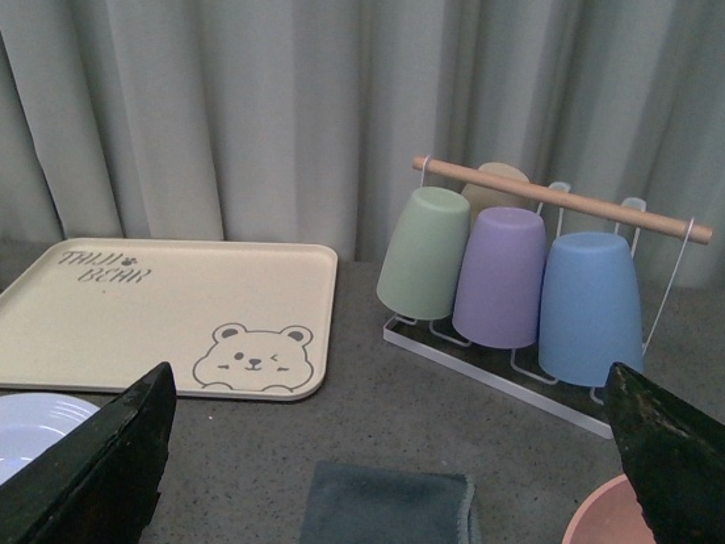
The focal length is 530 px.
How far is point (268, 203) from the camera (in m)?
0.67
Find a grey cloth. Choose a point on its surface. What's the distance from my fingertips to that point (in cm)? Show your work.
Where the fingertips would meet: at (377, 376), depth ≈ 10.0 cm
Grey cloth: at (369, 518), depth ≈ 36.5 cm
Forward = object depth - fingertip depth = 36.5 - 10.0 = 26.5 cm
Right of the fingertips ≈ 1.5 cm
Down from the fingertips ≈ 15.9 cm
Straight-line distance = √(forward² + right² + down²) = √(26.5² + 1.5² + 15.9²) = 30.9 cm
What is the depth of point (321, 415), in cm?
45.7
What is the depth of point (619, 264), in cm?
38.3
